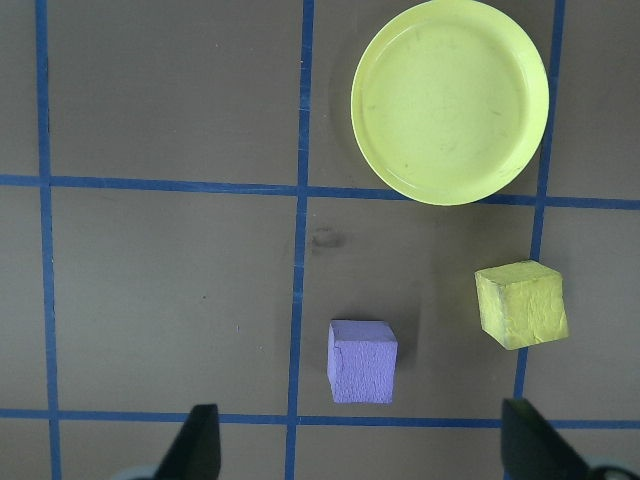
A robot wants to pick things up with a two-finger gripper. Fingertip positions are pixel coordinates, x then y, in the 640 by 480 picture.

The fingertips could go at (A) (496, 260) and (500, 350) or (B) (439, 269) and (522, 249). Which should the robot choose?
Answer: A

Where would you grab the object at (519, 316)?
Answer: [[478, 318], [555, 268]]

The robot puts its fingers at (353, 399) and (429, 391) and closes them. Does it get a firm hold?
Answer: No

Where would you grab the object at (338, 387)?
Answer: [[321, 358], [399, 358]]

